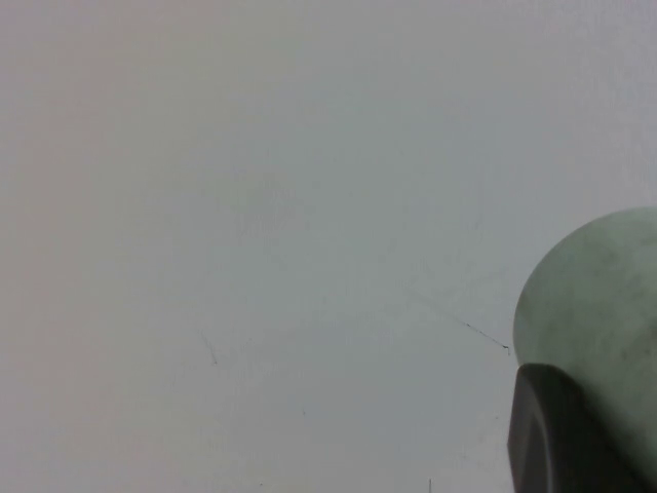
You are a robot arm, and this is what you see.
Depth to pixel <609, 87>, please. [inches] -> 12.0
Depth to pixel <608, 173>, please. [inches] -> 12.1
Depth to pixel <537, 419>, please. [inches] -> 3.8
